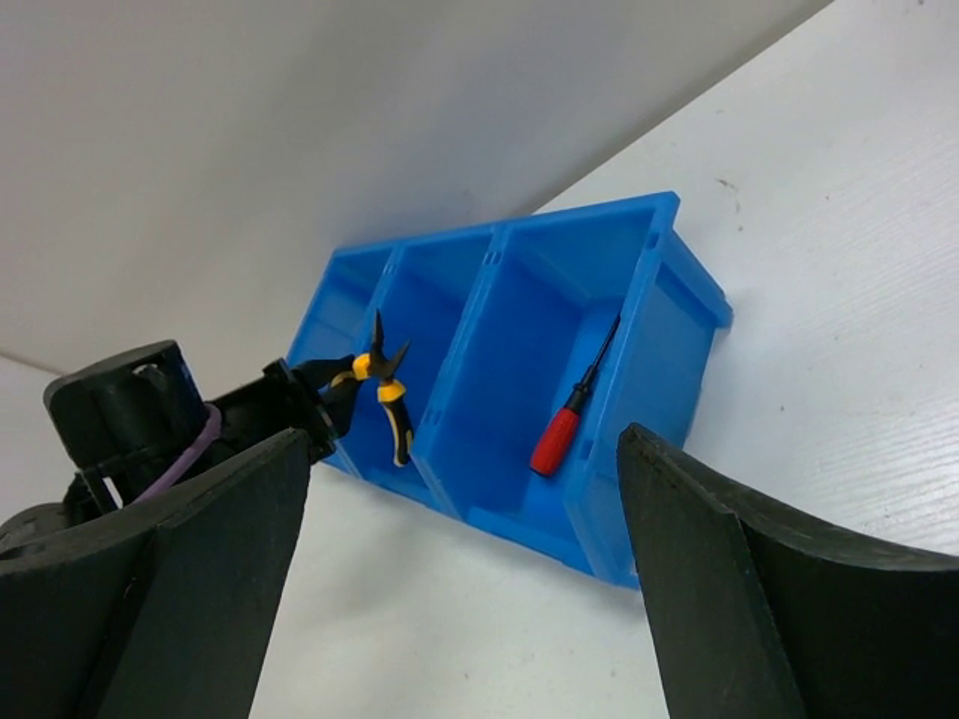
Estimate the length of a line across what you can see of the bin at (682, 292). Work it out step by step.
Actual span ≈ 23.8 cm
Edges: (446, 514), (553, 214)
Span in pixels = sqrt((553 - 446)^2 + (514 - 214)^2) = 319 px
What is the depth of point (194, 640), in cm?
9.0
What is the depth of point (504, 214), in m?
0.658
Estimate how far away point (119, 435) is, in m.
0.308
